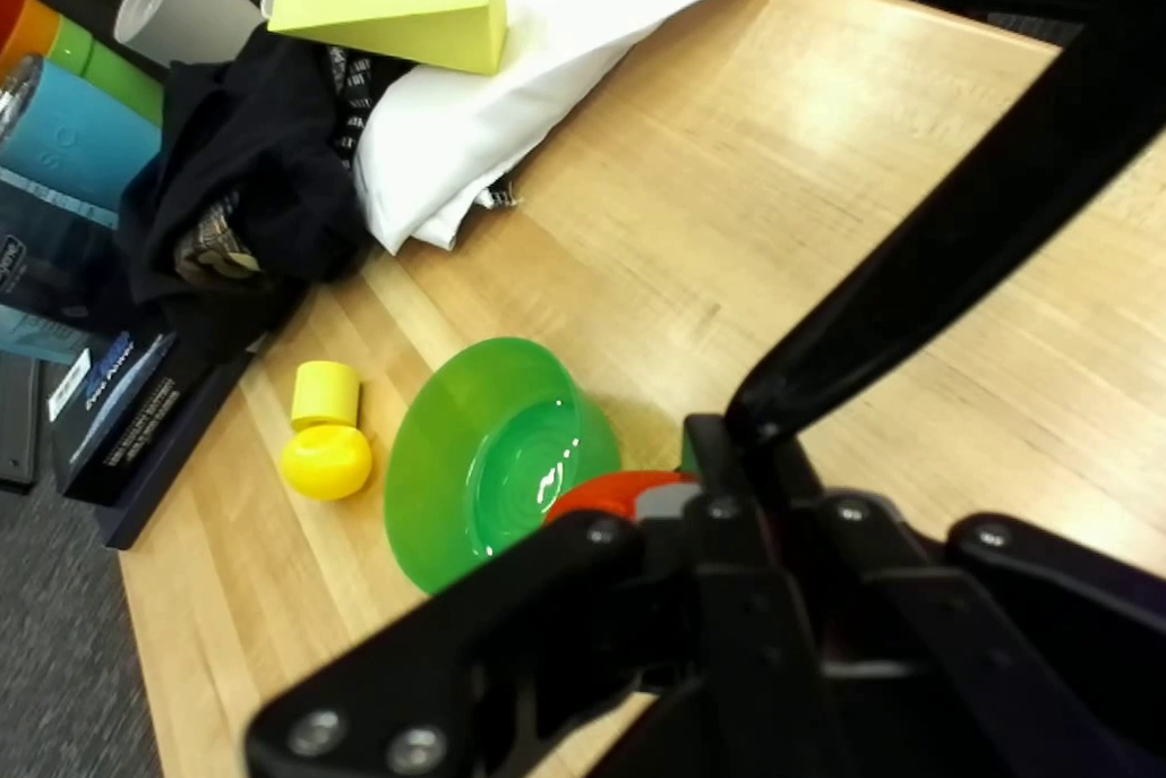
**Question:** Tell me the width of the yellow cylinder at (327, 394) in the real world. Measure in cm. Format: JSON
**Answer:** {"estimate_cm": 3.8}

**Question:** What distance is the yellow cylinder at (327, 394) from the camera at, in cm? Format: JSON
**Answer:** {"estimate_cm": 49.1}

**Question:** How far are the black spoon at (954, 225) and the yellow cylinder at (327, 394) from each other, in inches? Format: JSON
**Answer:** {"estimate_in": 17.3}

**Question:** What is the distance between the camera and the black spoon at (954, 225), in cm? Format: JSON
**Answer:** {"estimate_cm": 10.1}

